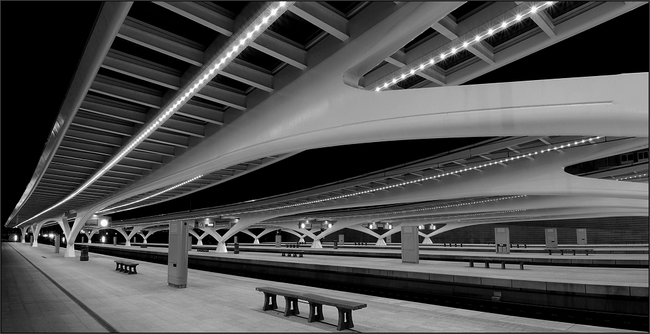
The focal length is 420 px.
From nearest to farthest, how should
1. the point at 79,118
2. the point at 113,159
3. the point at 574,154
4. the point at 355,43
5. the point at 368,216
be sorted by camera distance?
1. the point at 355,43
2. the point at 79,118
3. the point at 113,159
4. the point at 574,154
5. the point at 368,216

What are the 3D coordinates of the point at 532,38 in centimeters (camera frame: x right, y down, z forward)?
(290, -179, 584)

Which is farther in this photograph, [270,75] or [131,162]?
[131,162]

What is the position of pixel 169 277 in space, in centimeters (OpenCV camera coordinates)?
(-502, 356, 1344)

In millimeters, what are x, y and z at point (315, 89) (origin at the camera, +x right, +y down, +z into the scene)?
(-154, -1261, 6797)

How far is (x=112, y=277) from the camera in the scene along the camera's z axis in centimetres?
1659

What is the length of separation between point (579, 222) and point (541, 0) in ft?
152

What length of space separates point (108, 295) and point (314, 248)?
1721 inches

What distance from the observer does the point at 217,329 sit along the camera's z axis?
7426 mm

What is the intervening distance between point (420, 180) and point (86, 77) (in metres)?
17.0

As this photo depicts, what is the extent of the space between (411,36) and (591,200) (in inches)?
939

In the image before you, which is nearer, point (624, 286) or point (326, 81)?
point (326, 81)

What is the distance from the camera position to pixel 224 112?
9508mm

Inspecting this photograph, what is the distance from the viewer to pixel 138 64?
6809 millimetres

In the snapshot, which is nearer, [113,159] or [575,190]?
[113,159]

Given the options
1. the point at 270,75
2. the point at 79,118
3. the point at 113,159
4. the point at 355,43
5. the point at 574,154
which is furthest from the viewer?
the point at 574,154

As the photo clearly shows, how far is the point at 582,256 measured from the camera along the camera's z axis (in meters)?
26.4

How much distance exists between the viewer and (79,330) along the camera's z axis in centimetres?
744

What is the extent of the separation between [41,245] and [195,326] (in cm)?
7492

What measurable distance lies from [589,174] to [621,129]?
61.3ft

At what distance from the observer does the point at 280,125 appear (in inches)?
299

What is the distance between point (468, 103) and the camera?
543 centimetres

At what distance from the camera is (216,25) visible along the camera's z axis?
5414 mm
